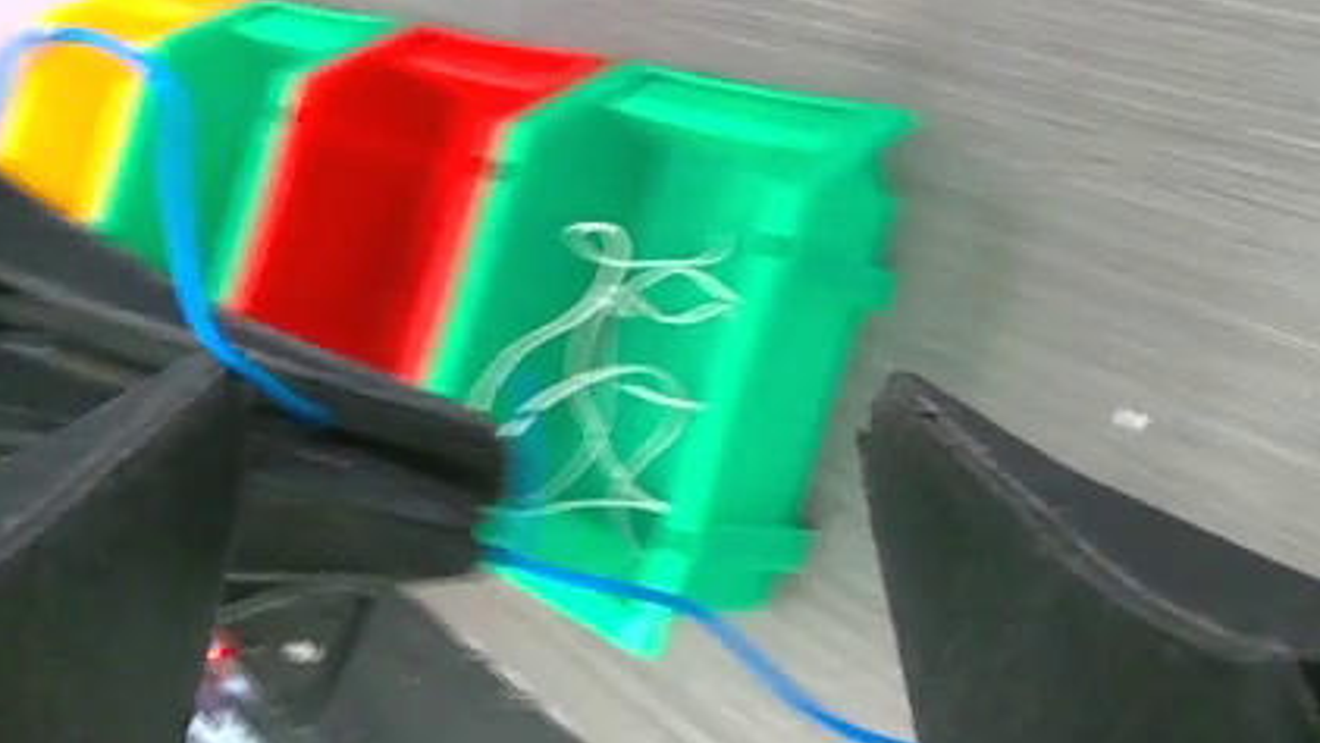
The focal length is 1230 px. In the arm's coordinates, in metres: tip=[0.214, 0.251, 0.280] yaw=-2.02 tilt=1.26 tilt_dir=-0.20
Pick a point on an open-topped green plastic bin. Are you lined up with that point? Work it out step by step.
Open-topped green plastic bin: at (707, 230)
Where the gripper would land if lowered vertically: (1132, 528)
Offset right in the picture ≈ -0.134 m
Offset up in the picture ≈ 0.114 m
Picture right, in the arm's axes = (cos(yaw), sin(yaw)) = (cos(-2.02), sin(-2.02)) = (-0.434, -0.901)
Picture up, in the arm's axes = (-sin(yaw), cos(yaw)) = (0.901, -0.434)
Move = offset right × picture right + offset up × picture up = -0.134 × (-0.434, -0.901) + 0.114 × (0.901, -0.434) = (0.161, 0.071) m
Target = tip + move = (0.214, 0.251) + (0.161, 0.071) = (0.375, 0.322) m
Distance to move = √(0.161² + 0.071²) = 0.176 m
Lined up (within 0.02 m)? 0.176 ≥ 0.02, so no
